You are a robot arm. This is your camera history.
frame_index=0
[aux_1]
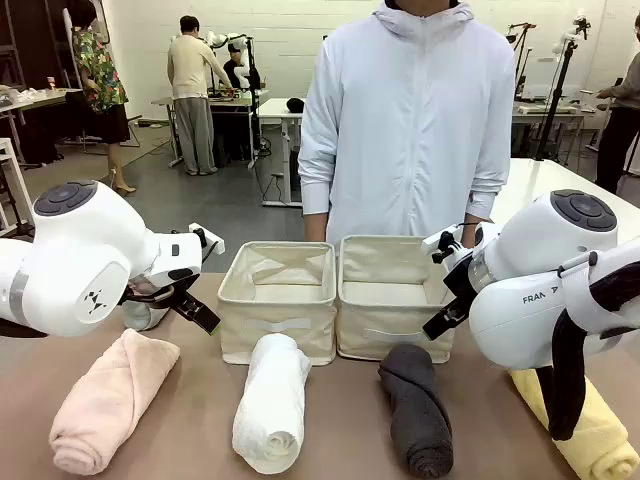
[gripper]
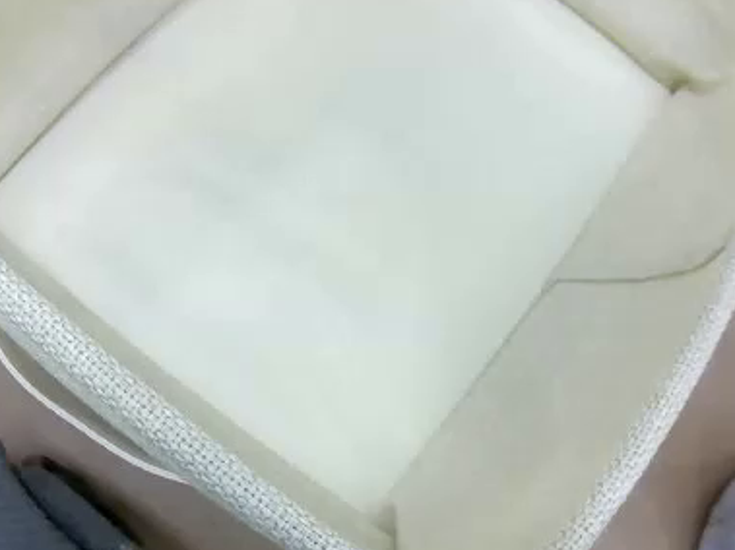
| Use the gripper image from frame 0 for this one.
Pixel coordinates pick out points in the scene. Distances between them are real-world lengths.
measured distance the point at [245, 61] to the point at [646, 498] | 24.8 cm |
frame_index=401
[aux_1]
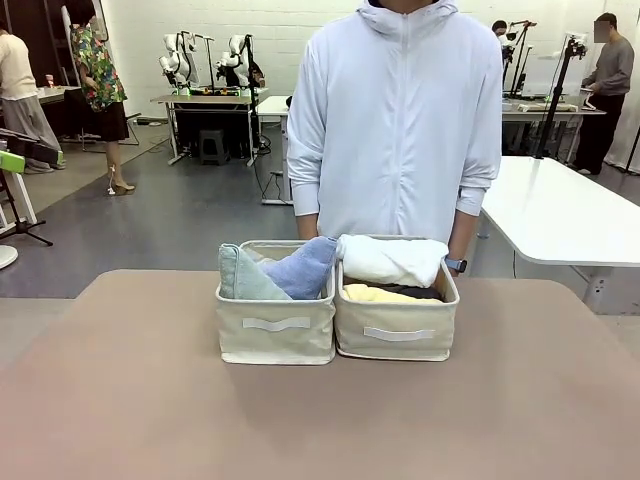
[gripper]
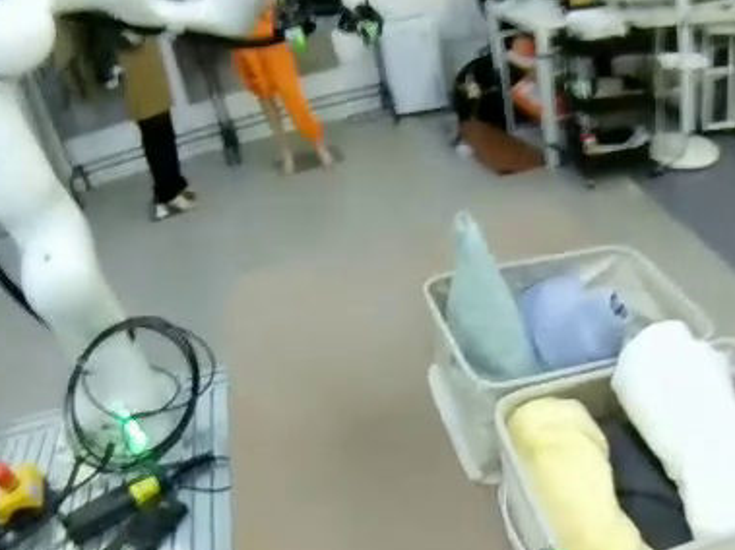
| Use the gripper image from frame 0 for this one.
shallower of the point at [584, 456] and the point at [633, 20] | The point at [584, 456] |
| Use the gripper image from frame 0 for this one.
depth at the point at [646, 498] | 26.4 cm |
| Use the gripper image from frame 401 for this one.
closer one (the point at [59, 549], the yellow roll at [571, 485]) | The yellow roll at [571, 485] |
